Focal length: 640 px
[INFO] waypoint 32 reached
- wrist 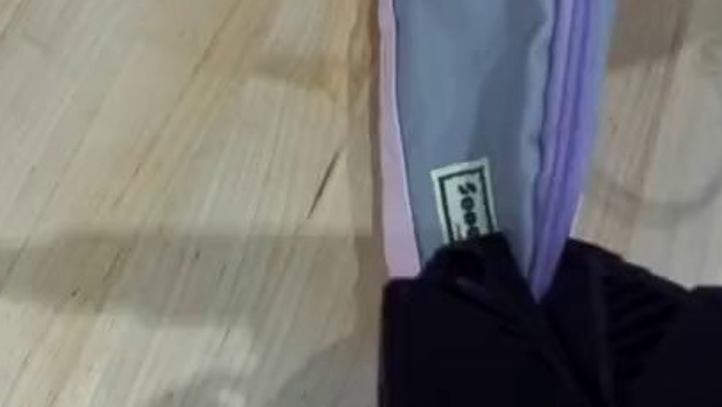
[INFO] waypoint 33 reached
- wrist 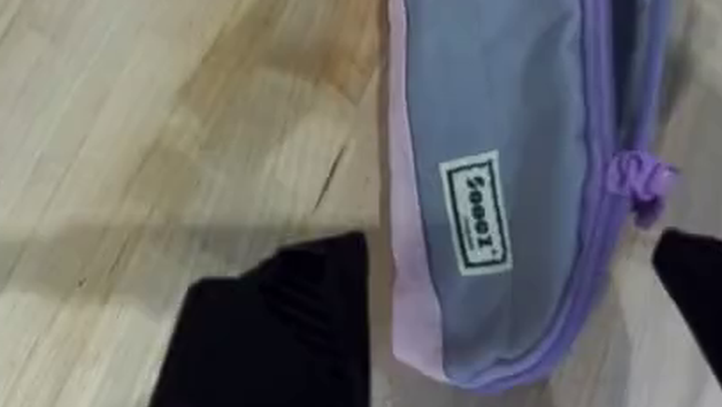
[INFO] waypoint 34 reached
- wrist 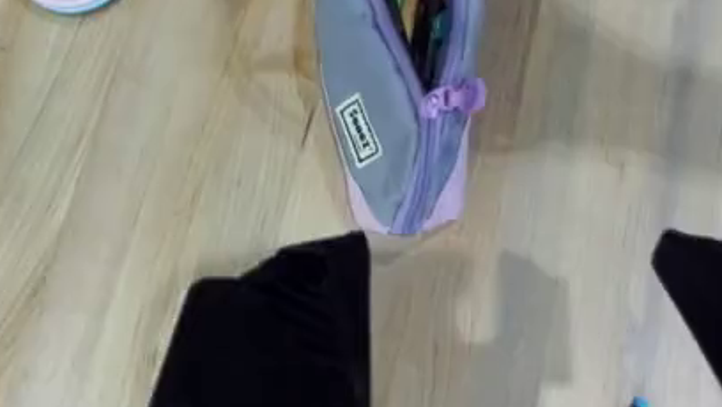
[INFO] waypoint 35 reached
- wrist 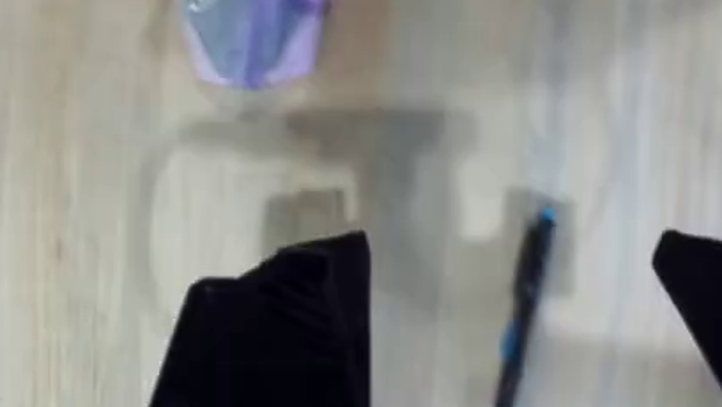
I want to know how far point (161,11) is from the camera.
Point (161,11) sits about 39.7 cm away.
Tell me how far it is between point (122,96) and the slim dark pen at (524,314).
They're about 28.3 cm apart.
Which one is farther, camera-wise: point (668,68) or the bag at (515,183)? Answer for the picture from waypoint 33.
Point (668,68) is the more distant one.
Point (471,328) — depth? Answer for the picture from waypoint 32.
Roughly 14.0 cm from the viewpoint.
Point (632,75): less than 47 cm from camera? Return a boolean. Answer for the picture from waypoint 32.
True
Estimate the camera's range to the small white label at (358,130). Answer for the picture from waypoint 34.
36.3 cm or so.
